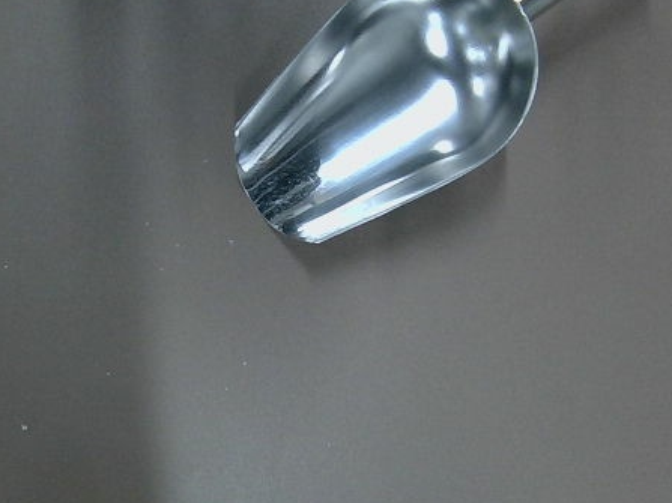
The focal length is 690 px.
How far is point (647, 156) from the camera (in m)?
0.35
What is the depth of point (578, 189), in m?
0.35
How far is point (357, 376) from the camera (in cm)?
35.8
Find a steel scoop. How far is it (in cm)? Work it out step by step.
Pixel: (415, 81)
Endpoints: (352, 2), (500, 149)
Apparent size = √((500 − 352)² + (149 − 2)²) = 209 px
Physical size ≈ 9.6 cm
Depth = focal length × physical size / apparent size = 690 × 9.6 / 209 = 31.7 cm
